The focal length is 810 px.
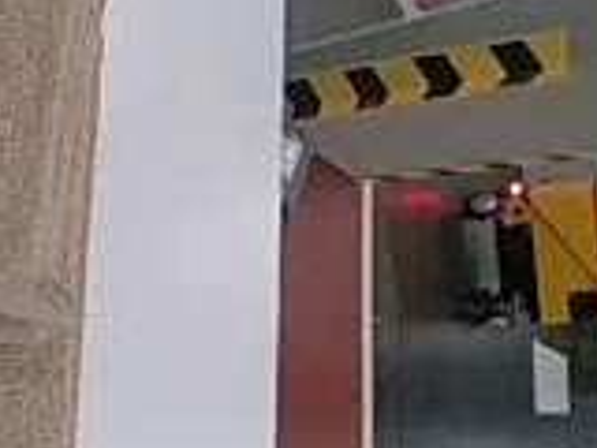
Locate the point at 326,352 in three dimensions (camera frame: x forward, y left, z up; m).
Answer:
(2.749, -0.086, -0.434)

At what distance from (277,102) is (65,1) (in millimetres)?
193

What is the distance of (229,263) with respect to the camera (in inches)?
15.00

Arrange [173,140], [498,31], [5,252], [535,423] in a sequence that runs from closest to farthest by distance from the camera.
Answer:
[5,252]
[173,140]
[498,31]
[535,423]

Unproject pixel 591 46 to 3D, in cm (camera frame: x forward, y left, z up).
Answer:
(197.1, -66.5, 40.7)

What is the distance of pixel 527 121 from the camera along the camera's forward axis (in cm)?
237.2

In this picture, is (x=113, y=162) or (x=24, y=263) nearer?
(x=24, y=263)

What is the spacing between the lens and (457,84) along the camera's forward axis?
211.0 cm

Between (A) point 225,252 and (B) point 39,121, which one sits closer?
(B) point 39,121

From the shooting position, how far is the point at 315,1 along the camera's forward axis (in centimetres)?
226.4

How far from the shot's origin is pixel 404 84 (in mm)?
2157

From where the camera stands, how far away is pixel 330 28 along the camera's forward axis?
222.6 centimetres

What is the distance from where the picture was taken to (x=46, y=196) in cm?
24.6

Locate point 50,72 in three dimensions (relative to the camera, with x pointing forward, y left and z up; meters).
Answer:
(0.252, 0.079, 0.048)

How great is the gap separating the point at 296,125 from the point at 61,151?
6.916ft

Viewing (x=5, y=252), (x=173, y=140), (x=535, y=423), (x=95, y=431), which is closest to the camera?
(x=5, y=252)

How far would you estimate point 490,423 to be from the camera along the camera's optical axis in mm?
4914

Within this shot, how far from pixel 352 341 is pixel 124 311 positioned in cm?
271.5

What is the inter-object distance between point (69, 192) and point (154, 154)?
3.07 inches

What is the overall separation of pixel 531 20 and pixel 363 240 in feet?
4.256

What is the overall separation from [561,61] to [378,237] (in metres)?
1.433

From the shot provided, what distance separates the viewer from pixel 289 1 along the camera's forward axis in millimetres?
2299

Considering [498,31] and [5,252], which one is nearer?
[5,252]
